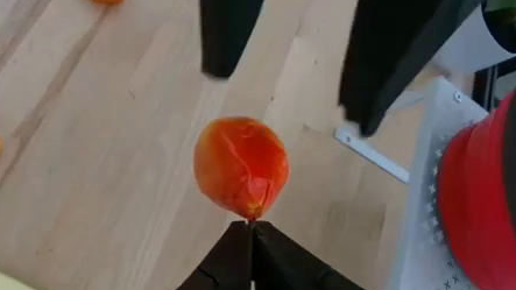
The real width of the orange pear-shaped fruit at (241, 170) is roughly 0.029 m.
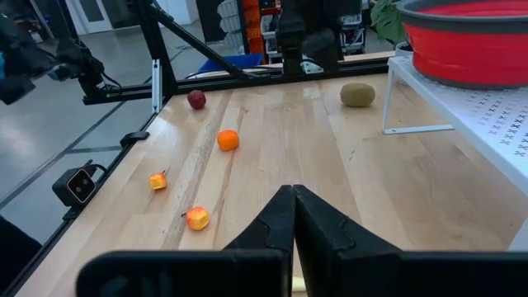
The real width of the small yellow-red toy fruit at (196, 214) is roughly 0.031 m.
